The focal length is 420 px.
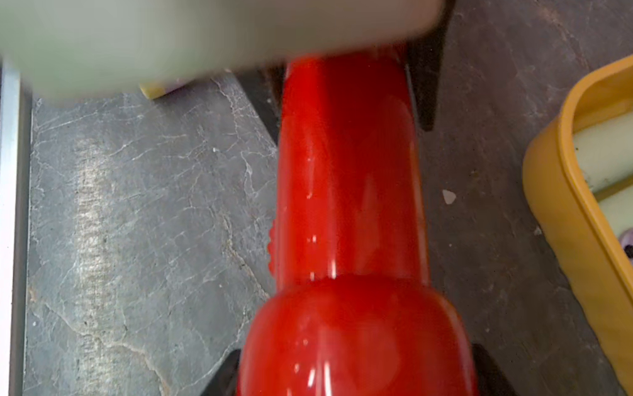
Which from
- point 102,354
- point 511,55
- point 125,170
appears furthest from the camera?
point 511,55

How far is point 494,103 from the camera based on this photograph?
0.280 metres

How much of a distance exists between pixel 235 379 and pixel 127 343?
167 mm

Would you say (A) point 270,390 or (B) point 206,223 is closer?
(A) point 270,390

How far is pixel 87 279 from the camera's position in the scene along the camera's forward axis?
9.21 inches

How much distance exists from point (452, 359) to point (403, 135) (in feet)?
0.151

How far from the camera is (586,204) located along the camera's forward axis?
196 mm

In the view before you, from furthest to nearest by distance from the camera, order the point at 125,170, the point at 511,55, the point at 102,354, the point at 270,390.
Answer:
the point at 511,55, the point at 125,170, the point at 102,354, the point at 270,390

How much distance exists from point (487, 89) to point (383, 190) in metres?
0.232

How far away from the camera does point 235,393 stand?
8.2 cm

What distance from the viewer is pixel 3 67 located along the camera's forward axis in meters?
0.255

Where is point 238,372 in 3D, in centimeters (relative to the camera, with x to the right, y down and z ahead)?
(-1.5, 3.0, 8.8)

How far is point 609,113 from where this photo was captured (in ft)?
0.858

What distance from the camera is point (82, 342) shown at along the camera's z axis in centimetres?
22.8

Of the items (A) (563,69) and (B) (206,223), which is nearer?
(B) (206,223)

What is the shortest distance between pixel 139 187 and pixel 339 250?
0.194 m

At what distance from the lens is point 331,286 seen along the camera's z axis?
7.7 centimetres

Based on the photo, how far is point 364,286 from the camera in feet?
0.251

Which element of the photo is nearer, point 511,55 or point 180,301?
point 180,301

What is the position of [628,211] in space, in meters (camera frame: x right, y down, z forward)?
(0.171, 0.007, 0.222)

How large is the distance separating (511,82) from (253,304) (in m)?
0.219

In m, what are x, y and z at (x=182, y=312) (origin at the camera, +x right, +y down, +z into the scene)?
(-0.068, 0.053, 0.234)

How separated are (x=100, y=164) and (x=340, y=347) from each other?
8.68 inches
